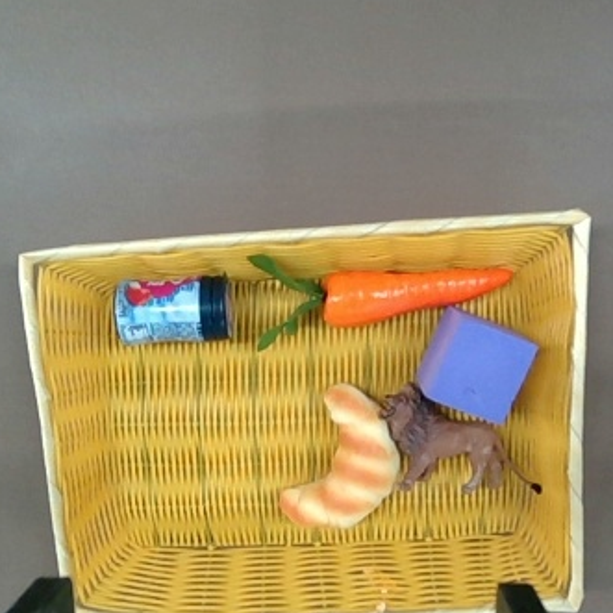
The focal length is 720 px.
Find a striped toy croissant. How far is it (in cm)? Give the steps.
Pixel: (365, 465)
Opposite edges: (322, 524), (375, 404)
Size in pixels = √((375 − 322)² + (524 − 404)²) = 131 px
True size ≈ 10.2 cm
Depth = focal length × true size / size in pixels = 720 × 10.2 / 131 = 56.1 cm
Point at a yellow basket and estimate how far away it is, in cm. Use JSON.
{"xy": [173, 441], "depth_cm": 57.5}
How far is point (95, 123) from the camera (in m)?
0.542
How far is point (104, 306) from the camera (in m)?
0.556
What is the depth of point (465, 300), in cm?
54.1
